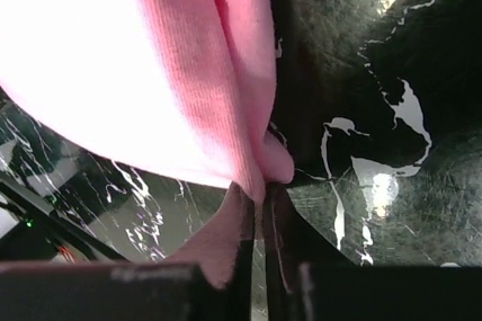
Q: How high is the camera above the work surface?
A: 7.3 cm
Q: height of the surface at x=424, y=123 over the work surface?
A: 0.0 cm
